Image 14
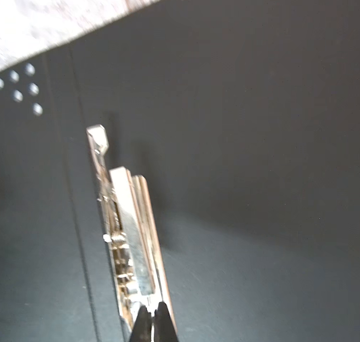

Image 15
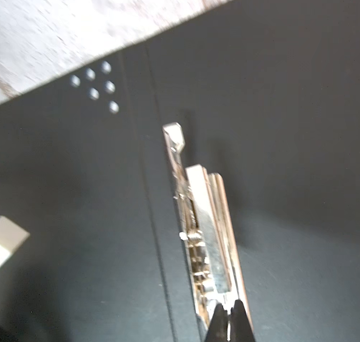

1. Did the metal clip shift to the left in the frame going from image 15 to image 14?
yes
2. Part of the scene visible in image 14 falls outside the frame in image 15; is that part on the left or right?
right
